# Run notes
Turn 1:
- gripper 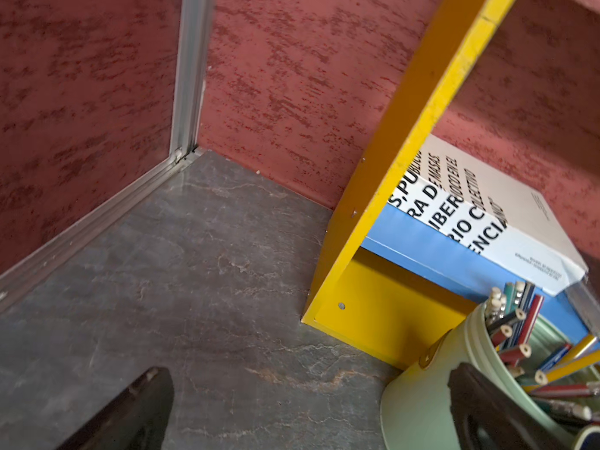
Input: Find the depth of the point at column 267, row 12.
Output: It's roughly 418 millimeters from the lens.
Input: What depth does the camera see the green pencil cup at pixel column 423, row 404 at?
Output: 256 millimeters or so.
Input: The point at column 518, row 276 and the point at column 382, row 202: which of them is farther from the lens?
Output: The point at column 518, row 276 is deeper.
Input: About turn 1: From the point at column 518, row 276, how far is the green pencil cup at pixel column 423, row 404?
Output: approx 167 millimeters
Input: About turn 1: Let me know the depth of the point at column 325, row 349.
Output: It's roughly 338 millimeters from the lens.
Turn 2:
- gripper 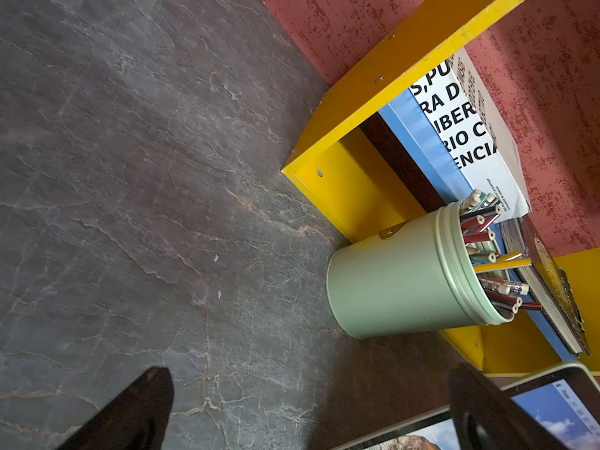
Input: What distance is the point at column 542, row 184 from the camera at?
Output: Approximately 525 millimeters.
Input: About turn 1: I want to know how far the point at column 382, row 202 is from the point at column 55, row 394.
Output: They're about 294 millimeters apart.
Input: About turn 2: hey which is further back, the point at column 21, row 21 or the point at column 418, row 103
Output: The point at column 418, row 103 is the more distant one.
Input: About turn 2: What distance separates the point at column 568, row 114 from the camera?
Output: Somewhere near 433 millimeters.
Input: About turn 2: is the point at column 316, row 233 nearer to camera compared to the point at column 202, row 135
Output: No
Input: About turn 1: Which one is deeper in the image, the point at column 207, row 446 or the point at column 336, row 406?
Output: The point at column 336, row 406.
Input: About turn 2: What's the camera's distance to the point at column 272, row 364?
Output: That's 263 millimeters.
